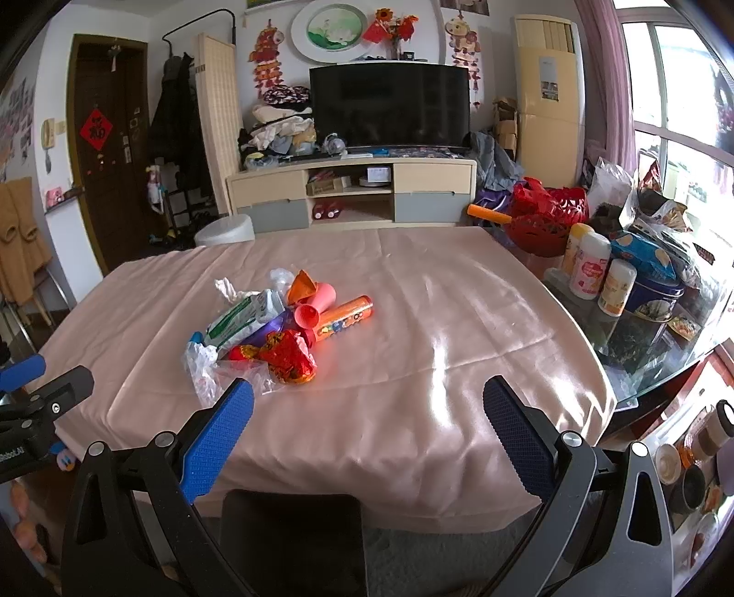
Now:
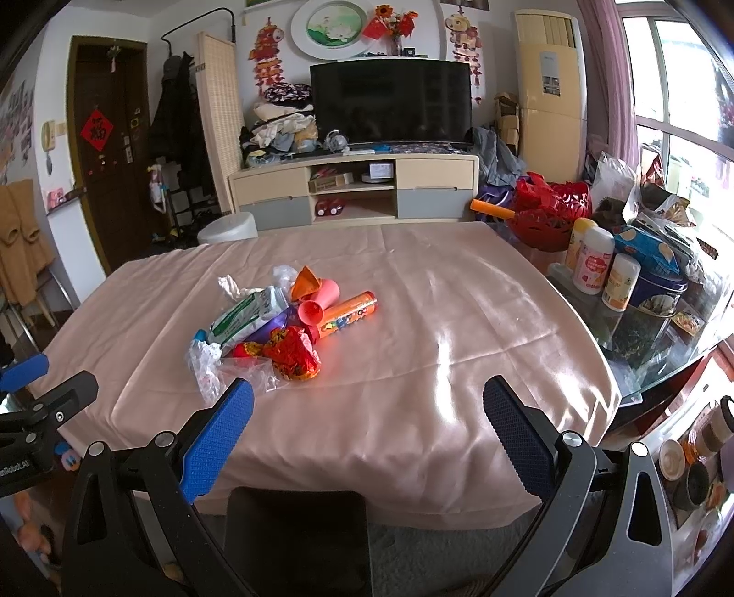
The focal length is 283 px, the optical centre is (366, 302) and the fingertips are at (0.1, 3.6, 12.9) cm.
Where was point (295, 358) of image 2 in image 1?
[291, 361]
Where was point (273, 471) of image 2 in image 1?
[268, 474]
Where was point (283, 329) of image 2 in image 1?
[279, 332]
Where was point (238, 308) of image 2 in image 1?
[235, 311]
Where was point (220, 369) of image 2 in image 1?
[216, 372]
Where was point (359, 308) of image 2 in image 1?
[355, 312]
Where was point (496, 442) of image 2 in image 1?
[492, 445]
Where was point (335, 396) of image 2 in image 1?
[331, 399]
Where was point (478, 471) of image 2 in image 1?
[473, 475]
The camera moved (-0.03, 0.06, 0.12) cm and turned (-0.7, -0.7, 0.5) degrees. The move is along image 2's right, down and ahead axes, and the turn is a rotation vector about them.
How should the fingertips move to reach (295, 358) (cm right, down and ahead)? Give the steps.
Match in image 1: (291, 361)
Lens distortion: small
With the camera's turn undone = (291, 361) rotated by (0.7, 0.7, -0.5) degrees = (295, 358)
Shift in x = 295 - 295 = 0 px, too small to triangulate
Depth ≈ 25.7 cm
Right of the camera ≈ -6.6 cm
Down from the camera ≈ 5.2 cm
From the fingertips = (right, down, depth) - fingertips = (-6.6, 5.2, 25.7) - (0.1, 3.6, 12.9) = (-6.7, 1.6, 12.8) cm
If I closed now, would that point be between the fingertips? no
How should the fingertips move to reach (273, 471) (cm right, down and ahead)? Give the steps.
Match in image 1: (268, 474)
Lens distortion: too large to triangulate
Depth ≈ 21.7 cm
Right of the camera ≈ -8.6 cm
Down from the camera ≈ 15.6 cm
From the fingertips = (right, down, depth) - fingertips = (-8.6, 15.6, 21.7) - (0.1, 3.6, 12.9) = (-8.7, 12.0, 8.8) cm
If I closed now, would that point be between the fingertips? no
